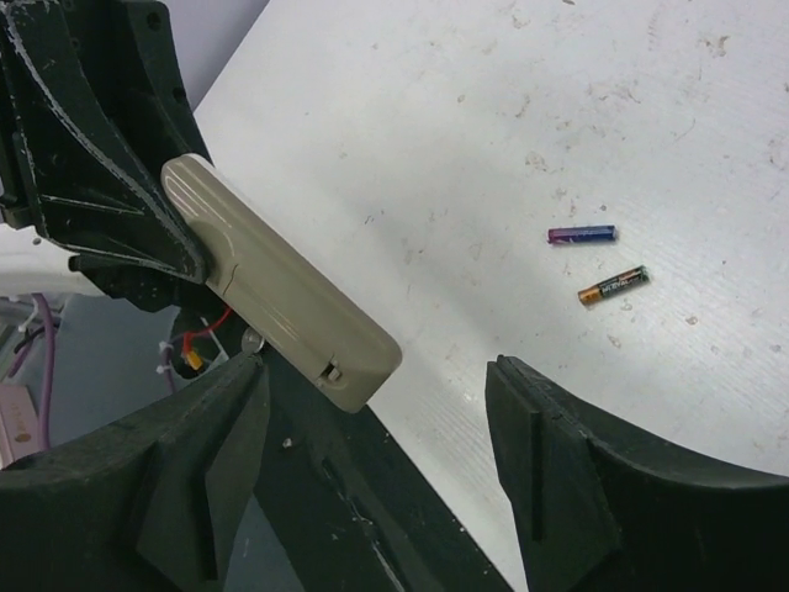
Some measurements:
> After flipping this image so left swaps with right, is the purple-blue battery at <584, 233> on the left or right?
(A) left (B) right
A
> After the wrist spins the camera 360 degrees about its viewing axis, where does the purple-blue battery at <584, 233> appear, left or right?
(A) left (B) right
B
